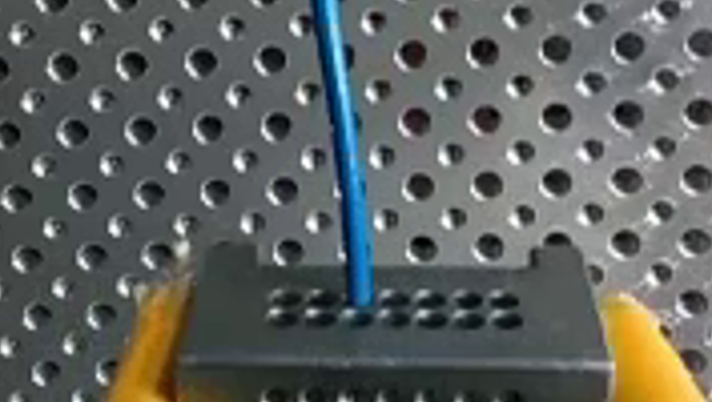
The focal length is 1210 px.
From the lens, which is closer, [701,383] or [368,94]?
[368,94]

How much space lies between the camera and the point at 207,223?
36.3 centimetres

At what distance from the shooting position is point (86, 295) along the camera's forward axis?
376 millimetres

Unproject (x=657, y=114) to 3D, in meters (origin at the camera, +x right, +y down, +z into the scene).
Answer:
(0.085, -0.024, 0.339)

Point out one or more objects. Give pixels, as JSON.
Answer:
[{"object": "dark grey connector", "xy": [388, 351]}]

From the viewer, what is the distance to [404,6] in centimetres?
33.3

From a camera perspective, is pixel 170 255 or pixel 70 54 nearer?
pixel 70 54

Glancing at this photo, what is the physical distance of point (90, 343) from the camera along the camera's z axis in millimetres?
382

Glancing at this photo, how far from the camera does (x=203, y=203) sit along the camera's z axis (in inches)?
14.19

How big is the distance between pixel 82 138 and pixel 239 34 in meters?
0.06

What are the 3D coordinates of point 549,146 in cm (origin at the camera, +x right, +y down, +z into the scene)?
(5.5, -1.6, 34.5)

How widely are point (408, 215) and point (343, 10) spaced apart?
0.06m

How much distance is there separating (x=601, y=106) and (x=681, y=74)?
24mm

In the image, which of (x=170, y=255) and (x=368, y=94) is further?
(x=170, y=255)

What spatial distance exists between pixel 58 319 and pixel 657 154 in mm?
189

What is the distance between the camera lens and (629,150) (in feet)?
1.13

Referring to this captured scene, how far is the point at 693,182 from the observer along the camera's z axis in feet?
1.15

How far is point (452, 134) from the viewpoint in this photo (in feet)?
1.14
